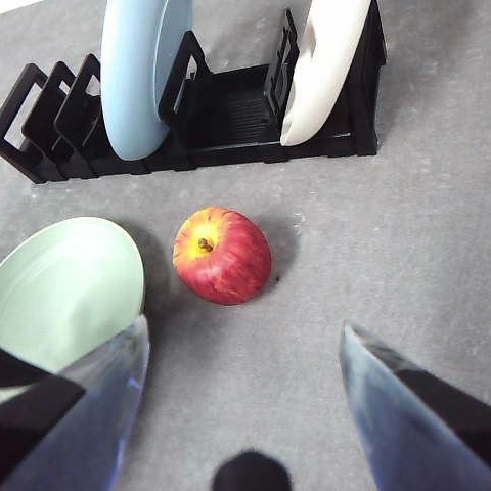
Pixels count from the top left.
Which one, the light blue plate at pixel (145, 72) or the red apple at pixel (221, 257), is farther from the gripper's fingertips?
the light blue plate
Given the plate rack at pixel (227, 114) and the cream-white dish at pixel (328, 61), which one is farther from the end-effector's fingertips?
the plate rack
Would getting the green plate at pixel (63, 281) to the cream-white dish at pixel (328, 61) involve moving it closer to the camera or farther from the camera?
closer
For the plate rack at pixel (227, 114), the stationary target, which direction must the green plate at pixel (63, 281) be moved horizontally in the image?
right
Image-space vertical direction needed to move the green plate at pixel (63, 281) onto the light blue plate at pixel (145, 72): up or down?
up
